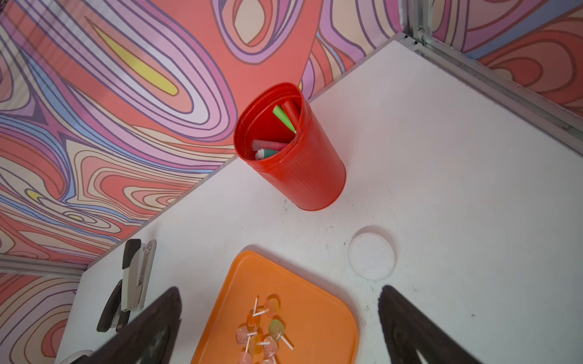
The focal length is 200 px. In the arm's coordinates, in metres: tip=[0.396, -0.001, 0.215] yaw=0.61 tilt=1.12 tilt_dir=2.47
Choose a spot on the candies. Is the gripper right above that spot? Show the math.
Candies: at (277, 328)
Spot straight below the gripper: (368, 314)
Error right in the picture ≈ -0.124 m
Error up in the picture ≈ -0.016 m
Picture right, in the arm's axes = (cos(yaw), sin(yaw)) = (cos(0.61), sin(0.61)) = (0.820, 0.573)
Picture up, in the arm's axes = (-sin(yaw), cos(yaw)) = (-0.573, 0.820)
Move = error right × picture right + error up × picture up = -0.124 × (0.820, 0.573) + (-0.016) × (-0.573, 0.820) = (-0.093, -0.084) m
Goal = tip + move = (0.396, -0.001) + (-0.093, -0.084) = (0.303, -0.085) m
Distance to move = √((-0.093)² + (-0.084)²) = 0.125 m
Lined up (within 0.02 m)? 0.125 ≥ 0.02, so no
